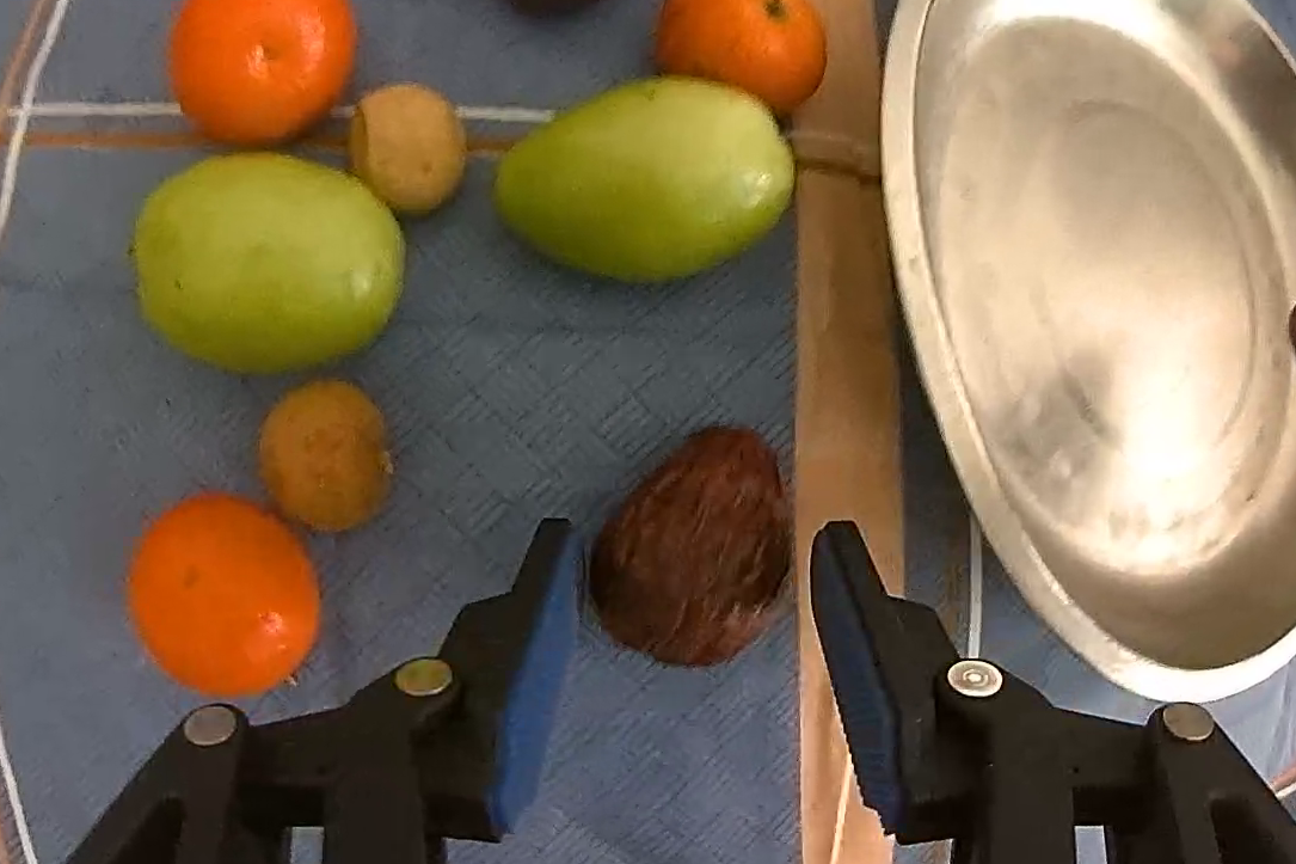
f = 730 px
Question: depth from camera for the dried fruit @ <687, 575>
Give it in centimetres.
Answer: 11.6 cm.

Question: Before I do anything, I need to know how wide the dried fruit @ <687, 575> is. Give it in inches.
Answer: 1.6 in.

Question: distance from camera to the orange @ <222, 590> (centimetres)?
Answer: 9.5 cm.

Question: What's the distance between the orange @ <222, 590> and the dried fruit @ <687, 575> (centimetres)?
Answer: 7.7 cm.

